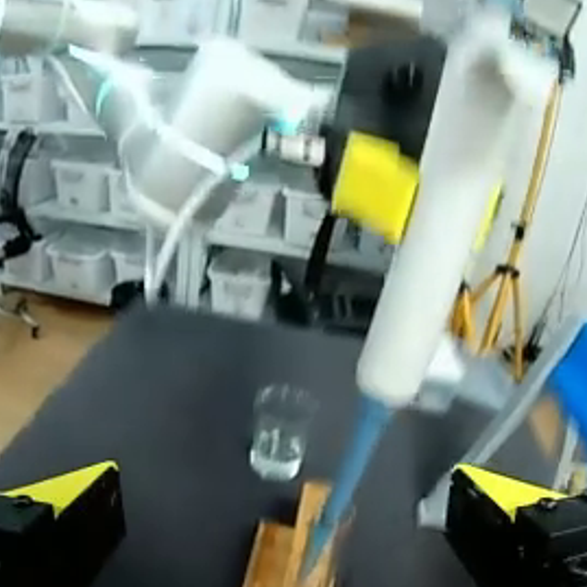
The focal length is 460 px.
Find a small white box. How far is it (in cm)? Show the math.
Location: (306, 208)
Edges: (305, 190), (305, 245)
Span in the image = 245 − 190 = 55 px
Real span ≈ 22.9 cm
Distance = focal length × real span ÷ span in the image = 460 × 22.9 ÷ 55 = 191.5 cm
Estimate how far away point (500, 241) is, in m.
2.27
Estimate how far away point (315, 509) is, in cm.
35.6
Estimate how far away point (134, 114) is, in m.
0.43
